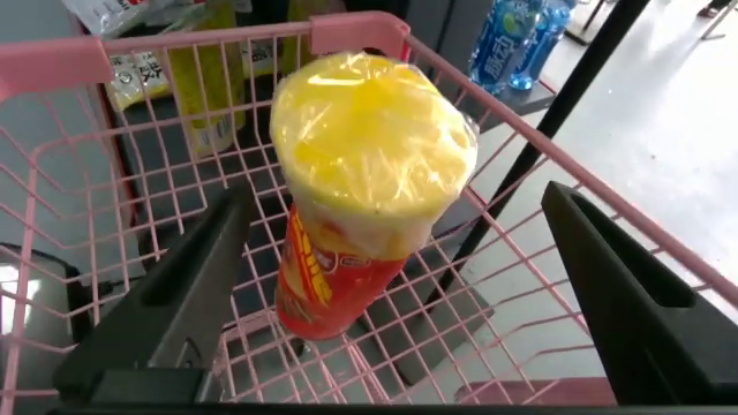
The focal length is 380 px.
[request] What is the distance between the point at (84, 24) and the point at (321, 81), measured point to point?
[1] 0.326 m
[2] 0.614 m
[3] 1.155 m
[reply] 2
[request] Along the viewing direction, how far away is the point at (84, 24)?
[1] 0.555 m
[2] 1.115 m
[reply] 1
[request] Which one's nearer, the point at (367, 72) or the point at (200, 250)?
[1] the point at (367, 72)
[2] the point at (200, 250)
[reply] 2
[request] Is the camera more than 0.3 m away from the point at (217, 228)?
[1] No
[2] Yes
[reply] 1
[request] Say whether the point at (321, 81) is located less than 0.3 m from the camera that shot this.
[1] Yes
[2] No
[reply] 1
[request] distance camera the point at (223, 127)
[1] 0.709 m
[2] 0.489 m
[reply] 2
